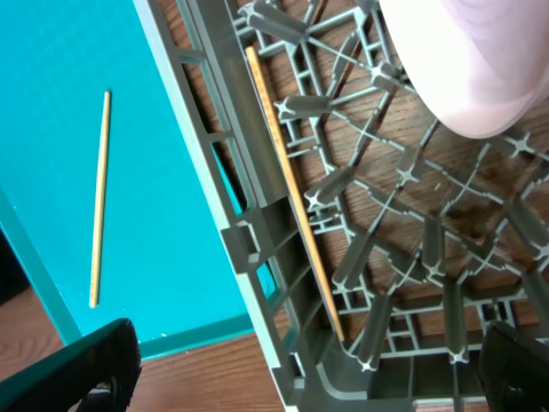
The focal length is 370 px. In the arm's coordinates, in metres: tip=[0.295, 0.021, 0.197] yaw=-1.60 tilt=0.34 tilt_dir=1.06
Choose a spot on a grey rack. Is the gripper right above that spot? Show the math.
Grey rack: pixel (394, 370)
Going straight down, the gripper lands at: (388, 182)
Offset right in the picture ≈ 0.015 m
Offset up in the picture ≈ -0.146 m
Picture right, in the arm's axes = (cos(yaw), sin(yaw)) = (cos(-1.60), sin(-1.60)) = (-0.029, -1.000)
Picture up, in the arm's axes = (-sin(yaw), cos(yaw)) = (1.000, -0.029)
Move = offset right · picture right + offset up · picture up = 0.015 · (-0.029, -1.000) + (-0.146) · (1.000, -0.029) = (-0.146, -0.011) m
Goal = tip + move = (0.295, 0.021) + (-0.146, -0.011) = (0.149, 0.010) m
Length of the move = √((-0.146)² + (-0.011)²) = 0.146 m
Lined up (within 0.02 m)? 0.146 ≥ 0.02, so no
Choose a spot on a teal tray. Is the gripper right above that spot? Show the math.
Teal tray: pixel (40, 53)
Going straight down, the gripper lands at: (388, 182)
Offset right in the picture ≈ -0.338 m
Offset up in the picture ≈ 0.104 m
Picture right, in the arm's axes = (cos(yaw), sin(yaw)) = (cos(-1.60), sin(-1.60)) = (-0.029, -1.000)
Picture up, in the arm's axes = (-sin(yaw), cos(yaw)) = (1.000, -0.029)
Move = offset right · picture right + offset up · picture up = -0.338 · (-0.029, -1.000) + 0.104 · (1.000, -0.029) = (0.114, 0.335) m
Goal = tip + move = (0.295, 0.021) + (0.114, 0.335) = (0.409, 0.356) m
Length of the move = √(0.114² + 0.335²) = 0.354 m
Lined up (within 0.02 m)? 0.354 ≥ 0.02, so no
